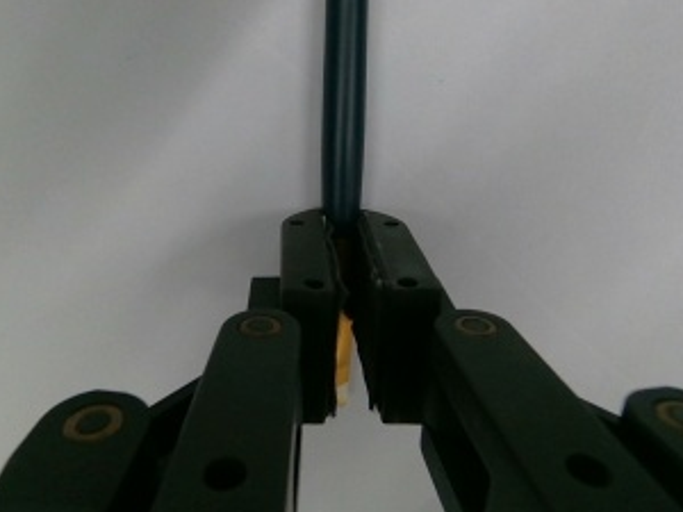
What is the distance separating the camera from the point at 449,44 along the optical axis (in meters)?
0.098

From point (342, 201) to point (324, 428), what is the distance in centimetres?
5.9

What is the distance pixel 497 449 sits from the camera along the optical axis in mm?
53

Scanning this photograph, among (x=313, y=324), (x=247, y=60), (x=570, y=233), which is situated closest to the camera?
(x=313, y=324)

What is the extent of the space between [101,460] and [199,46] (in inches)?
2.88

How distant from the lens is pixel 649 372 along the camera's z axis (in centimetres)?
13.1

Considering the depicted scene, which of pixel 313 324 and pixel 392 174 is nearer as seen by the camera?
pixel 313 324

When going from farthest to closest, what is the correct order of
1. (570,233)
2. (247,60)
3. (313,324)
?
1. (570,233)
2. (247,60)
3. (313,324)

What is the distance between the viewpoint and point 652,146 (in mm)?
112

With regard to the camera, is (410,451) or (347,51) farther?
(410,451)

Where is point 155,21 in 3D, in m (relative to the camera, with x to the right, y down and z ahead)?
(-0.034, -0.043, 0.088)

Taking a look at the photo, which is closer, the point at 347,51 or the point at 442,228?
the point at 347,51

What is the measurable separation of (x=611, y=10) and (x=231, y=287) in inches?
3.77

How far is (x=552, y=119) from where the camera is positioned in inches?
4.18

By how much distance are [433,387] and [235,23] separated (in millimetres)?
73

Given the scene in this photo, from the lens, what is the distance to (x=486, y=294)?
0.382 ft

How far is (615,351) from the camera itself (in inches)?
5.02

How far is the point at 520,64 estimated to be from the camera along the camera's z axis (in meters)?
0.101

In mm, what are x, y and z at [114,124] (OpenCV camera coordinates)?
(-44, -26, 92)

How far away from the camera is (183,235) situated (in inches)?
3.97

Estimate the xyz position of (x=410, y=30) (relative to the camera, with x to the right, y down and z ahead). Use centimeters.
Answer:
(1.3, -4.4, 9.6)

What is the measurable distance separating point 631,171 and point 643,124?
0.40 inches

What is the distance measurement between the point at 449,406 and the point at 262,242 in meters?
0.053
